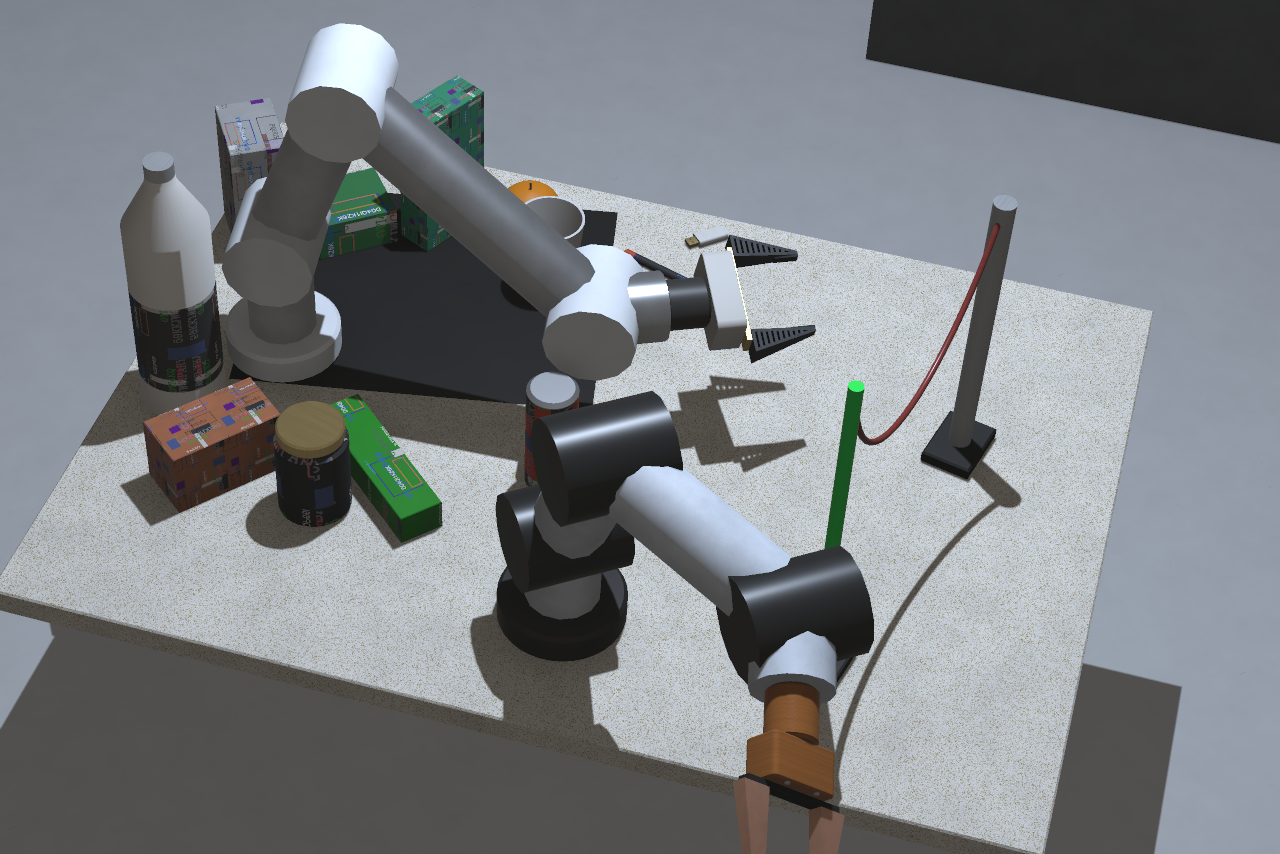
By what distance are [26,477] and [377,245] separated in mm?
842

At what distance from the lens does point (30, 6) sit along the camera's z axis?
4190mm

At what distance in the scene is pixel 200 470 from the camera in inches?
99.85

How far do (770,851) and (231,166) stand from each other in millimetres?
1049

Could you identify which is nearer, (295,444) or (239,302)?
(295,444)

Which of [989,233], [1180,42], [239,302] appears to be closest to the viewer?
[989,233]

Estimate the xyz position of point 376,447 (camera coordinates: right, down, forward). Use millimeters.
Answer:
(-268, 21, 2586)

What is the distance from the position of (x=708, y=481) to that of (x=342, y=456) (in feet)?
1.263

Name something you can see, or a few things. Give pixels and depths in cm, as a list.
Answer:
- jar (312, 464): 248.3 cm

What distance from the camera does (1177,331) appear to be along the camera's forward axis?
12.332 ft

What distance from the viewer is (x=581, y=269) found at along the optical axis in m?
2.521

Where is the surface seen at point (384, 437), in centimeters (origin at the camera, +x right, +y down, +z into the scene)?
(-26.1, 1.1, 259.6)

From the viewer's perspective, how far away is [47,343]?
3.630 metres

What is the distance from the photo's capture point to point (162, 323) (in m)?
2.554

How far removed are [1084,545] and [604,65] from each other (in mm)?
1793

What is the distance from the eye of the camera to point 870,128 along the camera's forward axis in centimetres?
406.5

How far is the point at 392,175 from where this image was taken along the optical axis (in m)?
2.485

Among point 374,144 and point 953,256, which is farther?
point 953,256
